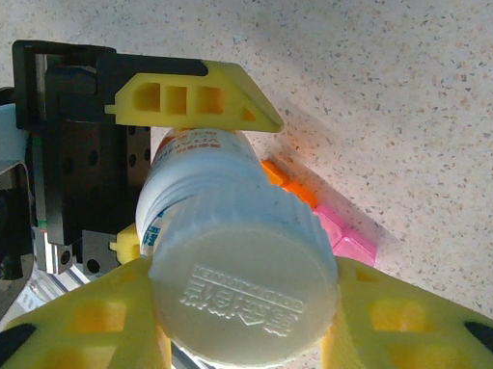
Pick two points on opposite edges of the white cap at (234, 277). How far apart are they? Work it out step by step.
True span ≈ 3.7 cm
Edge pixels: (154, 287), (335, 265)
Apparent span = sqrt((335 - 154)^2 + (287 - 265)^2) = 182 px
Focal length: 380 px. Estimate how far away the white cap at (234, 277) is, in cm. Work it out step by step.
Distance = focal length * true span / apparent span = 380 * 3.7 / 182 = 7.7 cm
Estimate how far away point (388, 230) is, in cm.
28.2
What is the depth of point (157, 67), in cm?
13.6
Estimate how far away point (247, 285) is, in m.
0.08
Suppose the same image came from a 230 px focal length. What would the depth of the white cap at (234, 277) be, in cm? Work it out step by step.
Distance = focal length * true span / apparent span = 230 * 3.7 / 182 = 4.7 cm
